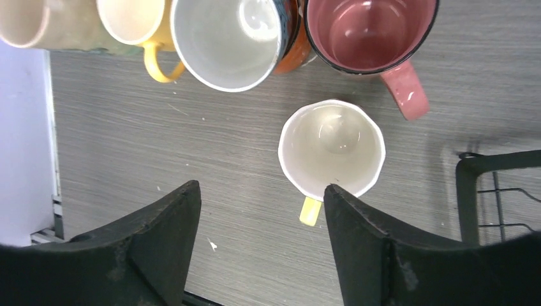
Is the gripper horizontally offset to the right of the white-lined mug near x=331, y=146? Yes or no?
no
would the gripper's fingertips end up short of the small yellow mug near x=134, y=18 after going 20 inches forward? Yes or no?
no
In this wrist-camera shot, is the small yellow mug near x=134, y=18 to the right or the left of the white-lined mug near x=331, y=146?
left
